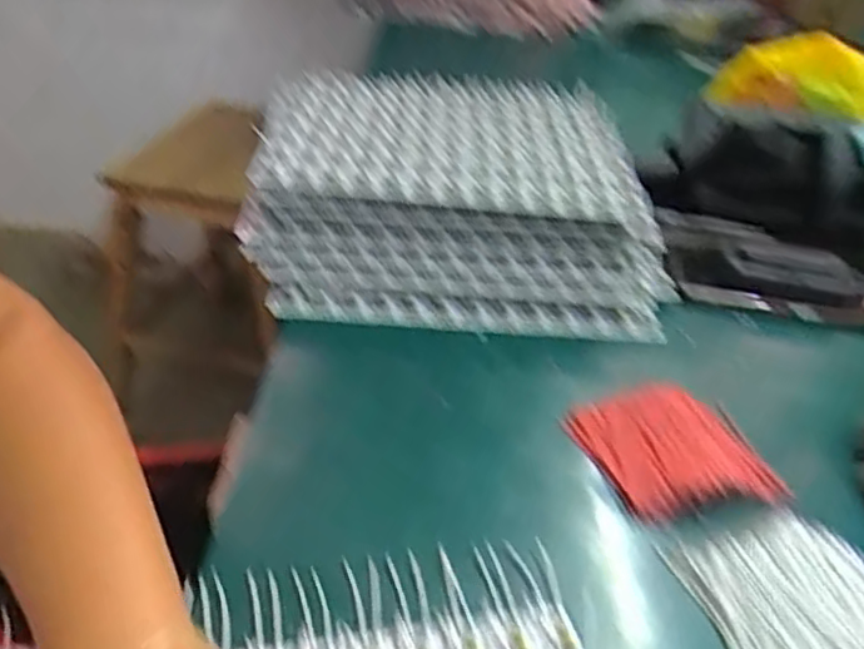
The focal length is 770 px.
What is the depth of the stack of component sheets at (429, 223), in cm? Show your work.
Endpoints: (236, 220), (664, 245)
Real size ≈ 37.7 cm
Apparent size = √((664 - 236)² + (245 - 220)²) = 429 px
Distance = focal length · real size / apparent size = 770 · 37.7 / 429 = 67.7 cm
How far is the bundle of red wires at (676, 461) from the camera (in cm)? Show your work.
Endpoints: (563, 422), (789, 497)
Real size ≈ 14.7 cm
Apparent size = √((789 - 563)² + (497 - 422)²) = 238 px
Distance = focal length · real size / apparent size = 770 · 14.7 / 238 = 47.6 cm
